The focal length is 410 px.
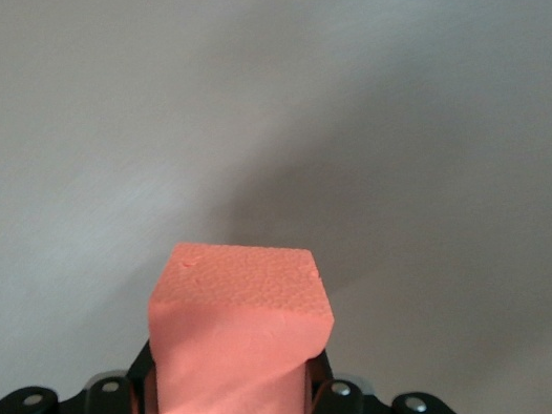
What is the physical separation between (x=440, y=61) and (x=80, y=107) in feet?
0.65

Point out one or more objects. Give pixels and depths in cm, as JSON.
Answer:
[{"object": "orange block", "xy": [237, 345], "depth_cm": 12.3}]

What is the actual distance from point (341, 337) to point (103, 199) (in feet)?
0.54

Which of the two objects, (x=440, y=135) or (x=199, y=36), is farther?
(x=440, y=135)

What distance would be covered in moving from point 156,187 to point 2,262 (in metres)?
0.10

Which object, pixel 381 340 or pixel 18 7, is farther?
pixel 381 340

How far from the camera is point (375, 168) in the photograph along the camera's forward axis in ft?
0.78

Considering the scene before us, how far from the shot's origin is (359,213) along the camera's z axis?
241 millimetres

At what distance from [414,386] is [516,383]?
0.07 metres

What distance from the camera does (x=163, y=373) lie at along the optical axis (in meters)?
0.12

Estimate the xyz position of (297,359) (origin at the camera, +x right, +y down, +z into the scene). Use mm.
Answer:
(7, 48, 126)

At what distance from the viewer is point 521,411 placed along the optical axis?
0.28m

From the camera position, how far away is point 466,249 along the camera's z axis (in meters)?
0.25

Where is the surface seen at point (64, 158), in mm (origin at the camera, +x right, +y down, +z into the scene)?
(-117, -27, 219)

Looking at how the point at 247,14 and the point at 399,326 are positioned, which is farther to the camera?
the point at 399,326

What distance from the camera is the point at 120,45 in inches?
8.34

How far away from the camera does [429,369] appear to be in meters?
0.26

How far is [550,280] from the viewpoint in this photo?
0.26 m
